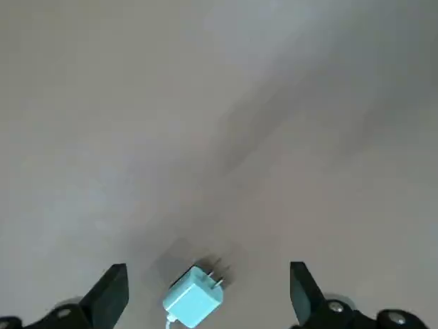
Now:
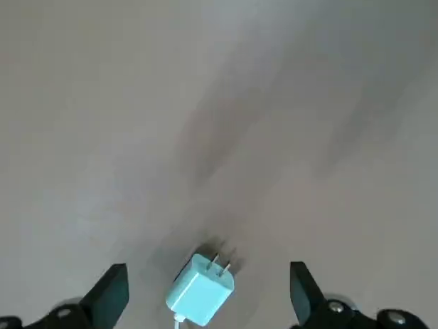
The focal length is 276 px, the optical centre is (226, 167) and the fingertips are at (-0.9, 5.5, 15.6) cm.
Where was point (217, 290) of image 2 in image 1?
[208, 301]
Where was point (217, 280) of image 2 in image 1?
[209, 292]
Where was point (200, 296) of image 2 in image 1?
[193, 304]
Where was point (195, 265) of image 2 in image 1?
[192, 276]
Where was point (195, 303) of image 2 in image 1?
[188, 308]
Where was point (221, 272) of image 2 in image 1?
[213, 285]
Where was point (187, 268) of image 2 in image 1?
[184, 278]
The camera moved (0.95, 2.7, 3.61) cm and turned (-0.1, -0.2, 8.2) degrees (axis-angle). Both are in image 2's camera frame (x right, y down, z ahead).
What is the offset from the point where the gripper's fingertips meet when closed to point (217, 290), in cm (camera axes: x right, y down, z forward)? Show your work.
In image 1: (208, 301)
Lens distortion: small
Corrected for the turn = (208, 301) rotated by (0.1, 0.2, -8.2) degrees = (228, 302)
Shift in y = 302 - 290 = 12 px
Pixels from centre = 302 - 167 = 135 px
Depth = (focal length * move down - pixels from centre * move ahead) / shift = (276 * 2.7 - 135 * 3.61) / 12 = (745.2 - 487.35) / 12 = 257.85 / 12 = 21.5 cm
Right of the camera = (x - centre x) * depth / focal length = (217 - 226) * 21.5 / 276 = -0.7 cm
Down from the camera = (y - centre y) * depth / focal length = (290 - 167) * 21.5 / 276 = 9.6 cm
From the fingertips = (right, down, depth) - fingertips = (-0.7, 9.6, 21.5) - (-0.9, 5.5, 15.6) = (0.2, 4.1, 5.9) cm
Between the fingers? no
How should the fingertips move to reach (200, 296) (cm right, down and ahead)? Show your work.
In image 1: (193, 304)
Lens distortion: small
Corrected for the turn = (193, 304) rotated by (0.1, 0.2, -8.2) degrees = (214, 307)
Shift in x = 214 - 200 = 14 px
Pixels from centre = 214 - 226 = -12 px
Depth = (focal length * move right - pixels from centre * move ahead) / shift = (276 * 0.95 - (-12) * 3.61) / 14 = (262.2 - (-43.32)) / 14 = 305.52 / 14 = 21.8 cm
Right of the camera = (x - centre x) * depth / focal length = (200 - 226) * 21.8 / 276 = -2.1 cm
Down from the camera = (y - centre y) * depth / focal length = (296 - 167) * 21.8 / 276 = 10.2 cm
From the fingertips = (right, down, depth) - fingertips = (-2.1, 10.2, 21.8) - (-0.9, 5.5, 15.6) = (-1.2, 4.7, 6.2) cm
Between the fingers? no
